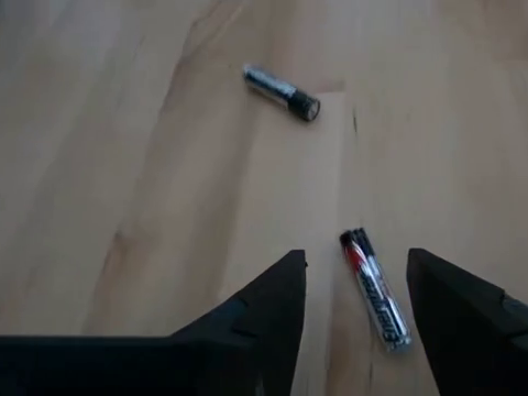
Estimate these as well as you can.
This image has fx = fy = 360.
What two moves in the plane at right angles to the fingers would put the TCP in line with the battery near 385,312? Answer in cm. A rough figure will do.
right: 1cm, then down: 2cm
